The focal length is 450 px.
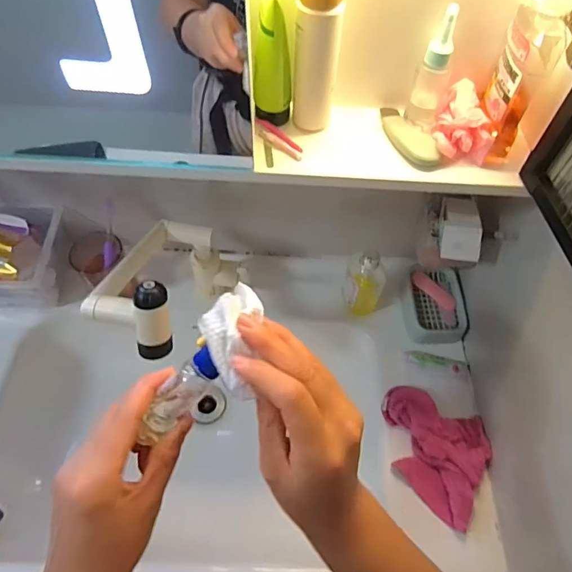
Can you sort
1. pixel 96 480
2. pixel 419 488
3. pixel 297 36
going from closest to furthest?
pixel 96 480
pixel 297 36
pixel 419 488

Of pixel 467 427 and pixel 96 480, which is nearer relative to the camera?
pixel 96 480

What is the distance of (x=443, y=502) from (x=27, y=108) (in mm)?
2369

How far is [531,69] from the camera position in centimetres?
38.6

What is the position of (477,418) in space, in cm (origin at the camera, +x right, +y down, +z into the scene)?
(27.3, 18.4, 64.5)

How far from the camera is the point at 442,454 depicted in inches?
23.62

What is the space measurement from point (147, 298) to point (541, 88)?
1.469ft

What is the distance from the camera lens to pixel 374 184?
1.455ft

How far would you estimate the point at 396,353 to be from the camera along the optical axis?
2.255 feet

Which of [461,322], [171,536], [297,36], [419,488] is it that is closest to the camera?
[297,36]

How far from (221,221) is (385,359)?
0.374 meters

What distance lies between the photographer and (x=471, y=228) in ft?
1.796

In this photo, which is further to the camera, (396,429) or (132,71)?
(396,429)

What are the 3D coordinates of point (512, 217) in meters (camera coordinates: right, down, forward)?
(0.306, -0.094, 0.581)

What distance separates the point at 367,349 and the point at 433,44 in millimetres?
454

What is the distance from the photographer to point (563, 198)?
391mm

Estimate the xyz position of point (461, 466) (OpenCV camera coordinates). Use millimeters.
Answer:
(226, 227, 590)

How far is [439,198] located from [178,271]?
44.1 cm

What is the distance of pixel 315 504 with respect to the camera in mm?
283

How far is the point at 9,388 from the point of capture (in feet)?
2.230

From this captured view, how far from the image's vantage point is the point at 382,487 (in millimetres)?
626

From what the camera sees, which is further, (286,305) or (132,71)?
(286,305)

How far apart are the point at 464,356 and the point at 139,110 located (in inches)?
75.41
